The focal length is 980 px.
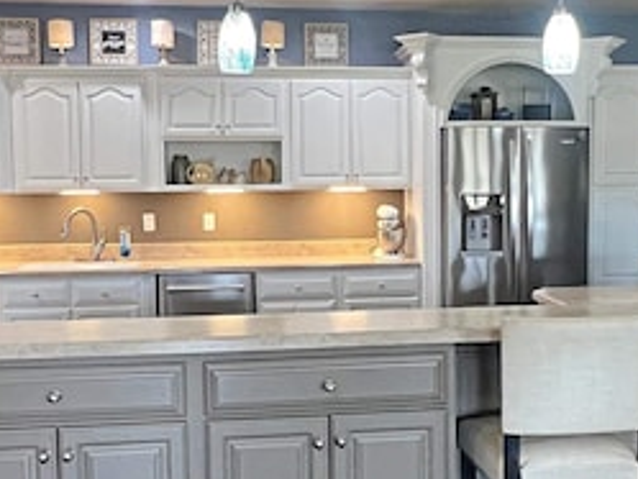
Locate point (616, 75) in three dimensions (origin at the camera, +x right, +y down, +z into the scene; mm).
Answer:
(1957, -1078, 6341)

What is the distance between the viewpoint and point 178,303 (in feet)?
20.2

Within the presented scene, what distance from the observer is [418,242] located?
20.8ft

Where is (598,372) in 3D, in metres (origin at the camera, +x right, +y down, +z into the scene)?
(0.72, 0.34, 2.49)

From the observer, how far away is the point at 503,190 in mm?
6153

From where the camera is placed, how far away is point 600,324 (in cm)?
245

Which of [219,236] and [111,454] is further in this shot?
[219,236]

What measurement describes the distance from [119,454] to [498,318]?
1134 mm

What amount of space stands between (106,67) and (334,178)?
162cm

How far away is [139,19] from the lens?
6.64m

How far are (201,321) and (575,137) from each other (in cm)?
391

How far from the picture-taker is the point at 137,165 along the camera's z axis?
6444mm

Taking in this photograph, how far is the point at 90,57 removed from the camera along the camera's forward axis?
658cm

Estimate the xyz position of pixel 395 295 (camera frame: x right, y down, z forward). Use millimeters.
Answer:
(503, 363, 6322)

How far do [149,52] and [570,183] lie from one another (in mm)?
2913

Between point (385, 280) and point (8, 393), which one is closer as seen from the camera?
point (8, 393)

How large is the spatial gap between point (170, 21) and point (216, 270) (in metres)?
1.72

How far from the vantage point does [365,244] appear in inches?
271

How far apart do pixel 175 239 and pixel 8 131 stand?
1273mm

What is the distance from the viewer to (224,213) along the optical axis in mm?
6840

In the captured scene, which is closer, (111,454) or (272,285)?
(111,454)
